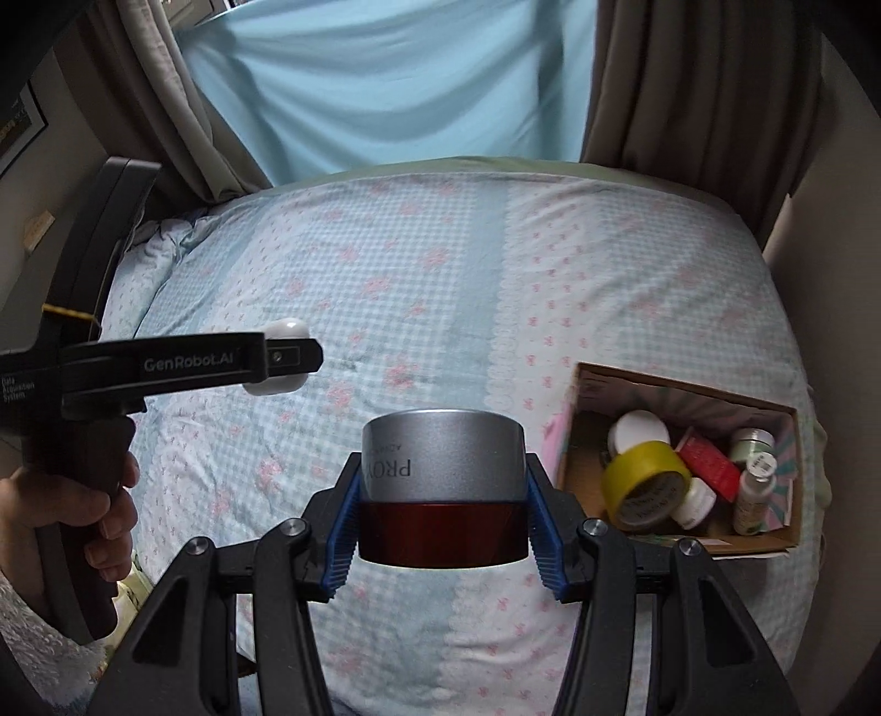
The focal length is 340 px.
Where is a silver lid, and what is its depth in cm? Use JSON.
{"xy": [417, 456], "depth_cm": 9.2}
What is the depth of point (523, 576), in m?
0.313
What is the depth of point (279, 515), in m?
0.388
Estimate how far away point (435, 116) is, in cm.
76.4
